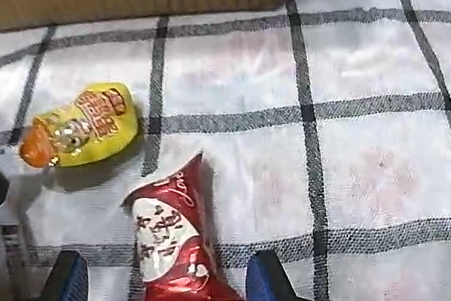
(1) If the photo were flipped upside down, which of the yellow pouch or the red packet at pixel (179,259) would end up nearer the top edge?
Solution: the red packet
(2) To tow the yellow pouch further from the centre of the photo, which side of it should the rope be tied to, left or right?
Solution: left
(3) Moving the yellow pouch away from the photo's centre by pulling: which side is the puller on, right or left?
Solution: left
